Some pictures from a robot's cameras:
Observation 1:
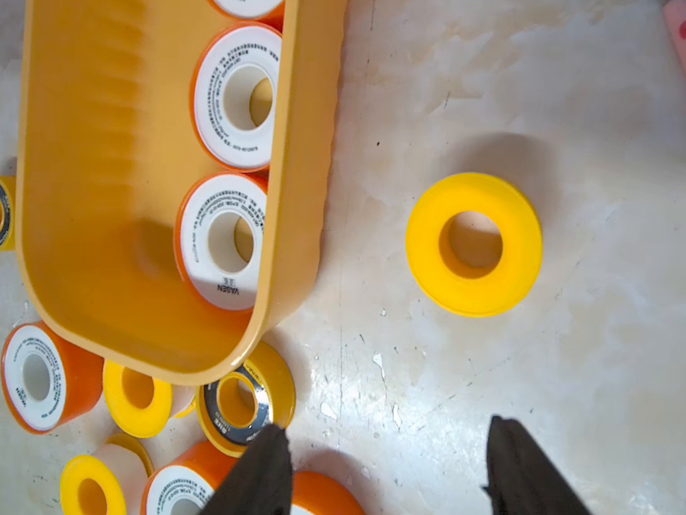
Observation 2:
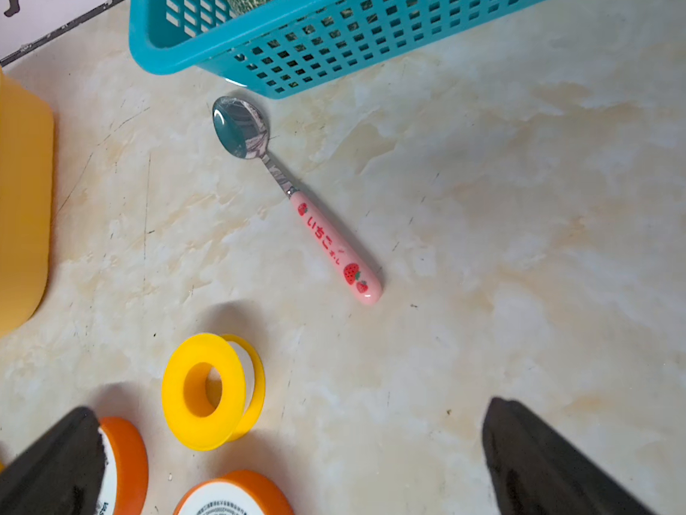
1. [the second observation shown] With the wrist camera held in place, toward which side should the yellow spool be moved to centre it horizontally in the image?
right
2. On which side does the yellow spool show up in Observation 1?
right
